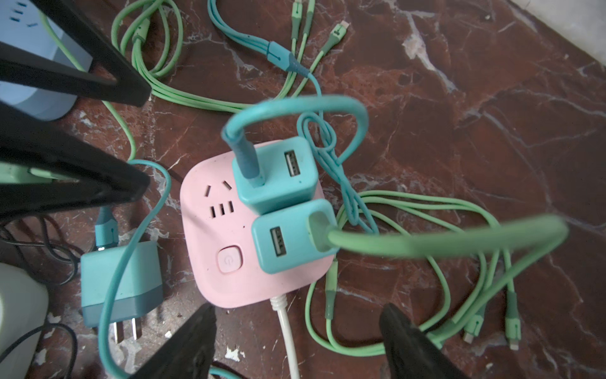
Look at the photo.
Q1. Is the tool center point of the end effector to the left of the pink socket block @ (x=232, y=282)? Return a boolean.
A1. False

Q2. Measured perpendicular to the gripper's pointing axis, is the teal plug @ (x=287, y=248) more than 0.9 cm away? Return a boolean.
A2. True

